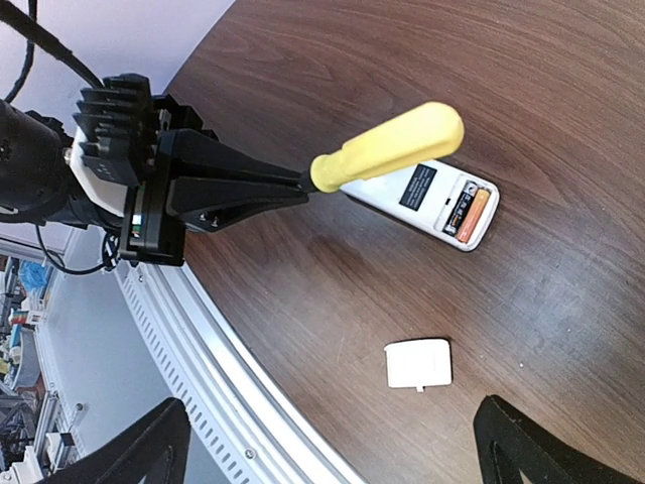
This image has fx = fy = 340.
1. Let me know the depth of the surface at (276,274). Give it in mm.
About 320mm.
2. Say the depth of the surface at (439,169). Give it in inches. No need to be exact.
I'd estimate 10in.
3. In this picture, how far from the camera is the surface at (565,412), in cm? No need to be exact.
Depth: 18cm.
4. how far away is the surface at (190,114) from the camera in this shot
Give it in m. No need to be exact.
Estimated at 0.20m.
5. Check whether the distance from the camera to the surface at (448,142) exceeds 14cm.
No
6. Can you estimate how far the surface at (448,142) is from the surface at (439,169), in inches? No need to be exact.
They're about 6in apart.
